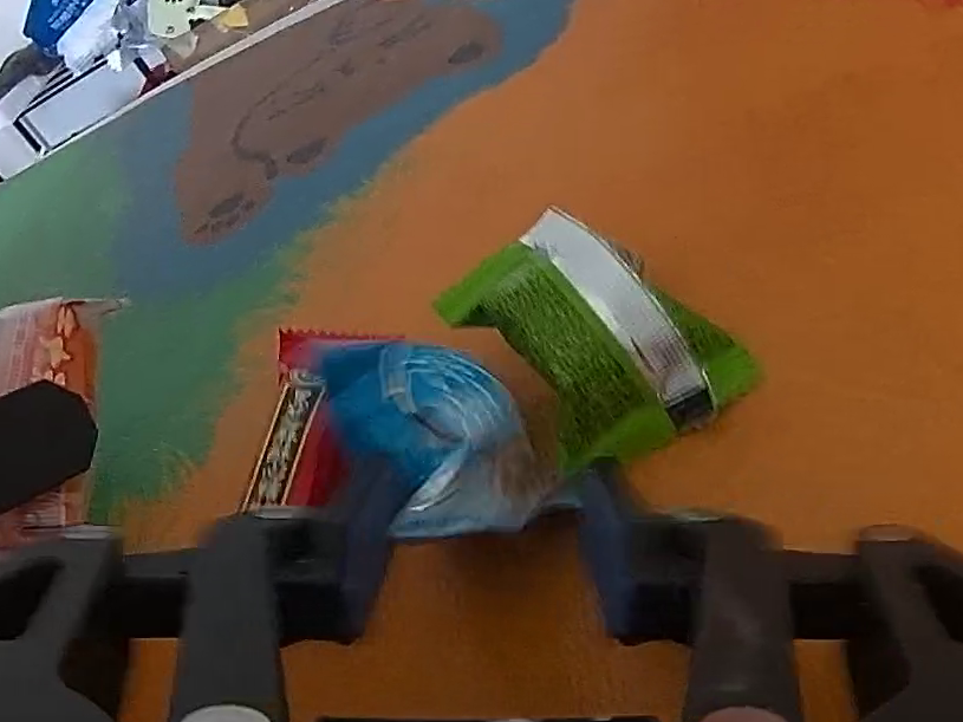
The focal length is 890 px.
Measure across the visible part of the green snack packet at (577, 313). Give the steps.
Actual size ~ 5.4 cm
Endpoints: (518, 238), (673, 436)
Apparent size = sqrt((673 - 518)**2 + (436 - 238)**2) = 251 px
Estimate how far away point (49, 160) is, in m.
0.510
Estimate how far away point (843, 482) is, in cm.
14.8
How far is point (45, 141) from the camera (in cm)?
204.0
